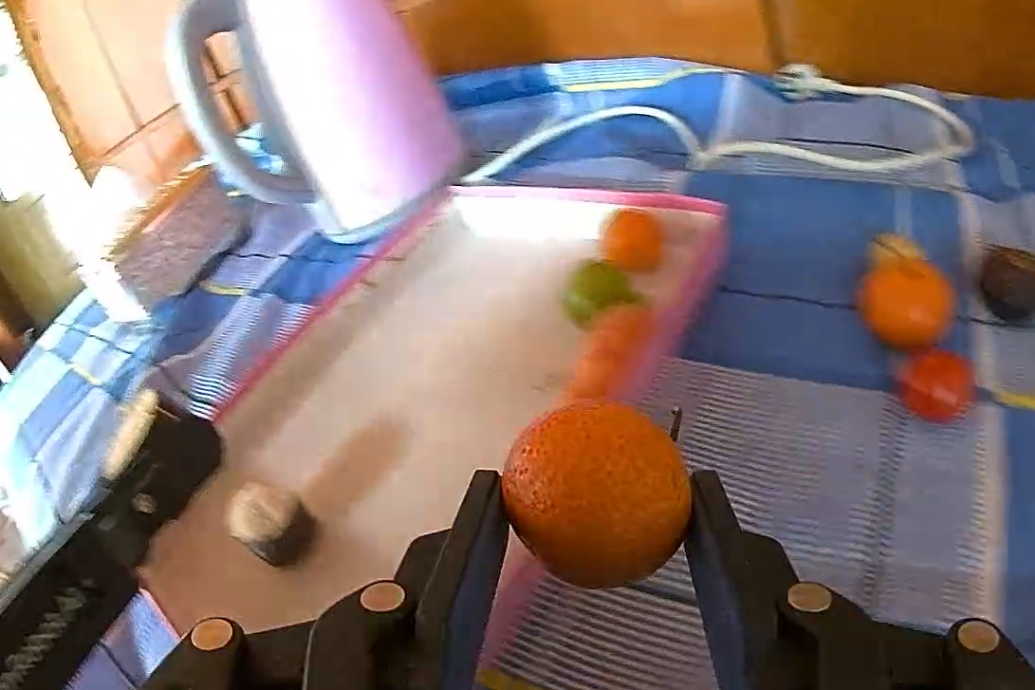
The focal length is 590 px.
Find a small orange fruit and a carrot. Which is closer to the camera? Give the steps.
Small orange fruit: pixel (633, 240), depth ≈ 28.7 cm
Carrot: pixel (607, 356), depth ≈ 22.2 cm
Compare the depths: 22.2 < 28.7
Answer: carrot
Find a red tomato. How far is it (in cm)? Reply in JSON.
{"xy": [936, 384], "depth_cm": 18.9}
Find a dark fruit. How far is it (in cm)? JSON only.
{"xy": [1015, 283], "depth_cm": 21.5}
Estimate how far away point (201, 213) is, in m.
0.500
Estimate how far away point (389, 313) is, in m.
0.329
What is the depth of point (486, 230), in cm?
37.4
